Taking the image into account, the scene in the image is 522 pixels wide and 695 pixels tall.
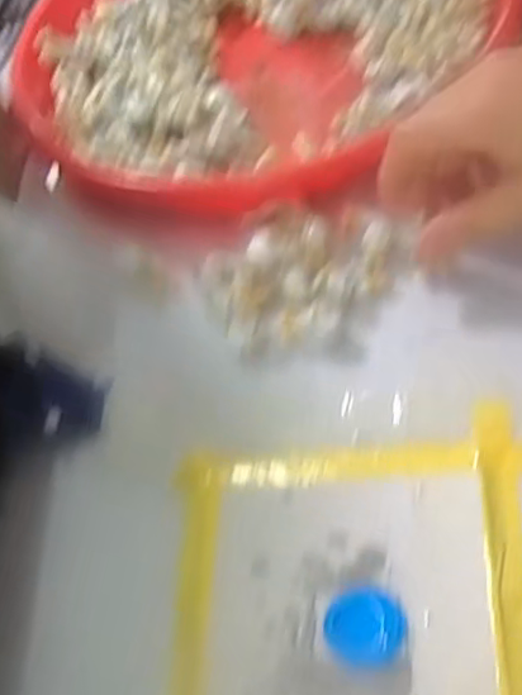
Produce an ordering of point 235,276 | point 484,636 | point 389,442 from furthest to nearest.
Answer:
1. point 235,276
2. point 389,442
3. point 484,636

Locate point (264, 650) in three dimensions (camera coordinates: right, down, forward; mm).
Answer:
(1, 112, 265)

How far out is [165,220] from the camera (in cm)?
40.4

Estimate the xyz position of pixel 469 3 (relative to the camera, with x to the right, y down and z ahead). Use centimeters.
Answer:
(11.6, -18.6, 44.4)

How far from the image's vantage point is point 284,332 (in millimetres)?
354

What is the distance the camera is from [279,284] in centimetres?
36.5

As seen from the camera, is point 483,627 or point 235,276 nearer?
point 483,627

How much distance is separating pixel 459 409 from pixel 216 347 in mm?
116

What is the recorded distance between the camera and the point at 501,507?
28.5cm

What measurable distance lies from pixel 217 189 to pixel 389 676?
0.260m

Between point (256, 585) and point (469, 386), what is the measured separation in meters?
0.126

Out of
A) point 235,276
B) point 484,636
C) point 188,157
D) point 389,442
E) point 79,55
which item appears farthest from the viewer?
point 79,55

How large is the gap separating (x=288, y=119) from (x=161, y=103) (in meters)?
0.075

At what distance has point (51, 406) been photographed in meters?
0.340

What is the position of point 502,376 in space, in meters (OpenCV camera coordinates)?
(0.105, 0.013, 0.323)

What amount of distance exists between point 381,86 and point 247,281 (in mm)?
142

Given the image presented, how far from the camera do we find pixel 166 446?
0.335m

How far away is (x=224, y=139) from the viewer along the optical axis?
431 millimetres

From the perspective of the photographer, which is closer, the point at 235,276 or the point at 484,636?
the point at 484,636

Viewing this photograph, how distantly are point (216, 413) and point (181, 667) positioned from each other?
4.54 inches

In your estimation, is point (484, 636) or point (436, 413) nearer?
point (484, 636)

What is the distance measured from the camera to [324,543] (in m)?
0.287

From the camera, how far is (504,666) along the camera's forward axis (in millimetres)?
248
